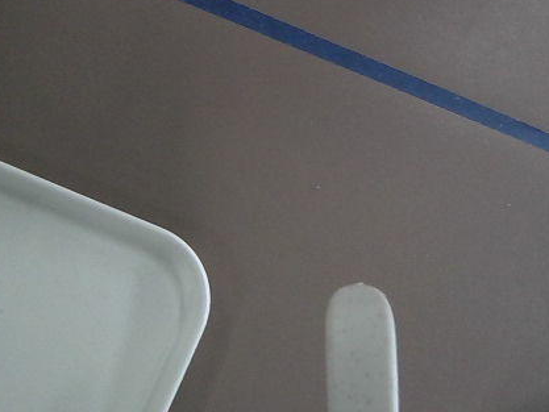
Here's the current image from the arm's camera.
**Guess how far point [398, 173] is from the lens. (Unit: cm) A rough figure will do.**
30 centimeters

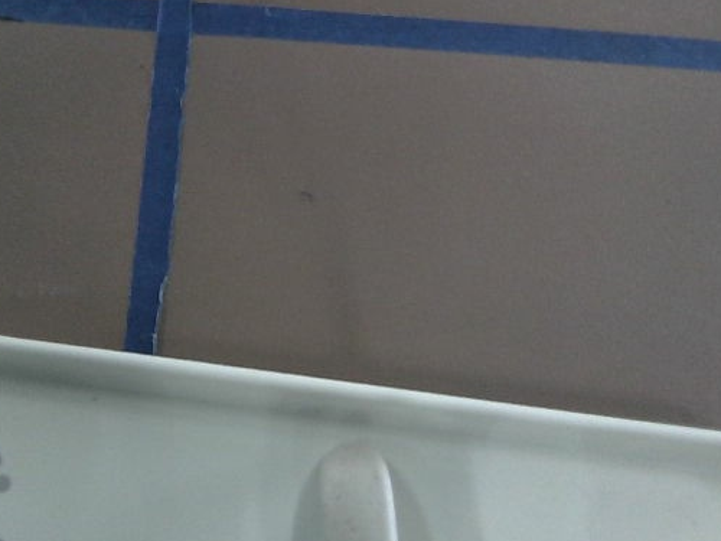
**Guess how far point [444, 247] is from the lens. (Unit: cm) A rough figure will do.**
19 centimeters

